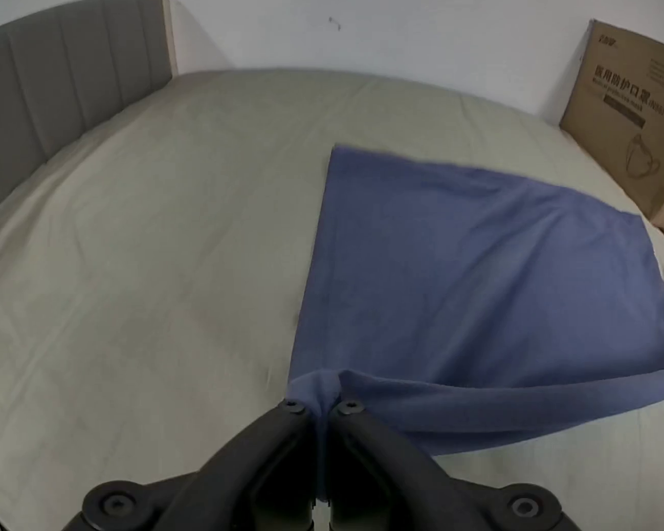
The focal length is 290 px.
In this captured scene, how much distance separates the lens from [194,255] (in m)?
0.254

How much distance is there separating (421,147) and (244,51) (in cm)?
79.1

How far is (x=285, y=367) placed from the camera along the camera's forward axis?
194 millimetres

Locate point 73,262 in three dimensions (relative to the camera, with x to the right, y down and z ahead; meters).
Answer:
(-0.279, -0.003, 0.231)

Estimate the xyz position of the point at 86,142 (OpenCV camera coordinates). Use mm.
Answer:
(-529, -265, 437)

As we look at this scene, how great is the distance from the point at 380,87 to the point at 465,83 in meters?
0.379

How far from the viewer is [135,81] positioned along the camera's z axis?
0.609 m

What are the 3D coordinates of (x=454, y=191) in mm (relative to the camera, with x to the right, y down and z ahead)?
(154, -92, 337)

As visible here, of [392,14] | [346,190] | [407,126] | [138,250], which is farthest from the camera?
[392,14]

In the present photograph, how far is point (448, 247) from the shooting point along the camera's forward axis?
0.268 m

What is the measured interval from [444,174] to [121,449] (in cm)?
44.8

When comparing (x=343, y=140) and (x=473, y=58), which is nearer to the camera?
(x=343, y=140)

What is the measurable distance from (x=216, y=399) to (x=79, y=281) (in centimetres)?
19.6

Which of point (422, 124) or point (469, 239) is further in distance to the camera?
point (422, 124)

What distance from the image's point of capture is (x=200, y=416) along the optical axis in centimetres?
16.3

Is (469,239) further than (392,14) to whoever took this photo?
No

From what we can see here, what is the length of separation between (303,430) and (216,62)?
1151 mm

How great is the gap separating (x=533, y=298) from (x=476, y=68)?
3.090ft

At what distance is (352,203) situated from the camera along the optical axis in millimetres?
309

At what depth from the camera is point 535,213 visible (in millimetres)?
323

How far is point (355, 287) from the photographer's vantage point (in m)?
0.234

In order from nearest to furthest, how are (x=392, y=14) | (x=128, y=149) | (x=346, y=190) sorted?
(x=346, y=190) < (x=128, y=149) < (x=392, y=14)

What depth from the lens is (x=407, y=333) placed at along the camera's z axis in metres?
0.204
